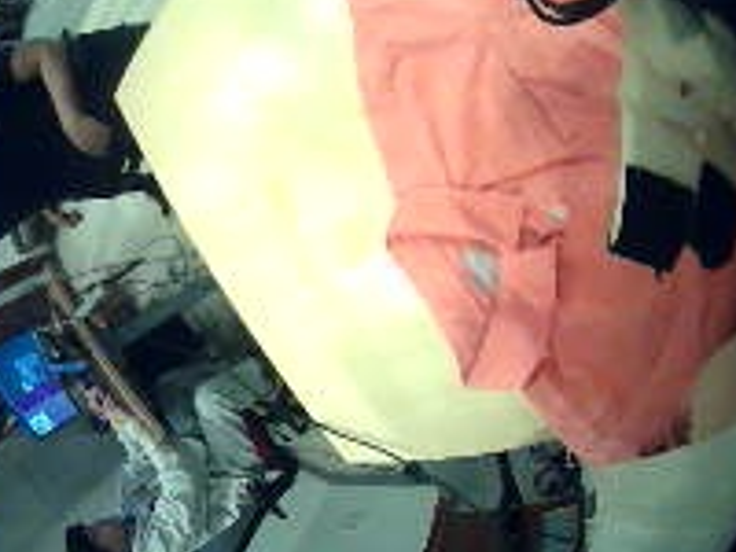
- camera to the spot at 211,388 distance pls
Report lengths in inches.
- 35.0 inches
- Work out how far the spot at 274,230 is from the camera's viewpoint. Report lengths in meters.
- 0.303 meters
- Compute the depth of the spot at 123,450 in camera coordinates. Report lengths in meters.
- 1.346 meters
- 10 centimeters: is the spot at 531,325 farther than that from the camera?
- yes
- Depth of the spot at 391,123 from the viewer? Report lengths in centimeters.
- 21.6 centimeters
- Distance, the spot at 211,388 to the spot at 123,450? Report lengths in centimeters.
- 164.6 centimeters
